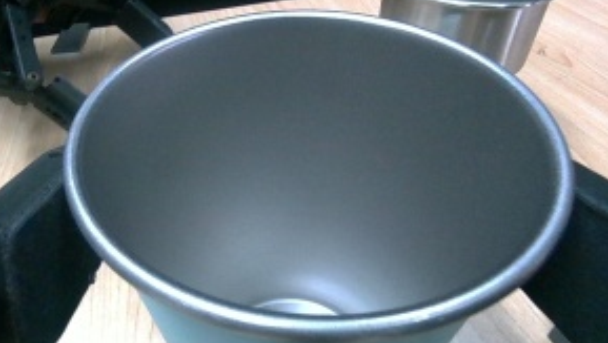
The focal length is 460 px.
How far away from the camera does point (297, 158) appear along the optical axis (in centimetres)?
13.5

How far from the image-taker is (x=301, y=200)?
142mm

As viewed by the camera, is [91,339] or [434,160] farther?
[91,339]

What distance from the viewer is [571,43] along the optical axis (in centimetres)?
33.8

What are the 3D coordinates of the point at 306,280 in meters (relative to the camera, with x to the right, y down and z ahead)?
(0.000, 0.036, 0.156)

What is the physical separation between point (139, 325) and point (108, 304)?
0.055ft

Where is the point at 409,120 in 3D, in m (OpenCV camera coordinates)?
(0.025, -0.012, 0.113)

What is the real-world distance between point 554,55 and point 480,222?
27.7 cm

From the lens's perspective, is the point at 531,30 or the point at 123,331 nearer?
the point at 123,331

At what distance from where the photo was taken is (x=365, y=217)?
0.442 feet

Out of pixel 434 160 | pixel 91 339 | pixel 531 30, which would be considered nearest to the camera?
pixel 434 160

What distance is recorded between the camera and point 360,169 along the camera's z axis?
0.425 ft

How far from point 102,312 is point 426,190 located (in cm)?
13.2

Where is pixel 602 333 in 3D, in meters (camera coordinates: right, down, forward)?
(0.043, 0.023, 0.073)

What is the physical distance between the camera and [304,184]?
139 mm

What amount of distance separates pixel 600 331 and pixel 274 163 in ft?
0.275

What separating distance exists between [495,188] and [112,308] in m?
0.146

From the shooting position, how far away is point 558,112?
27.6 cm

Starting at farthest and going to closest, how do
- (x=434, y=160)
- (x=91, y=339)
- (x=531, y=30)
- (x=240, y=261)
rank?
(x=531, y=30)
(x=91, y=339)
(x=240, y=261)
(x=434, y=160)

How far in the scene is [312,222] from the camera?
5.70 inches

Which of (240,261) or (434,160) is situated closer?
(434,160)

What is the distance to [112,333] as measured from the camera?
167 millimetres

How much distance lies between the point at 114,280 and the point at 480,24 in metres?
0.182
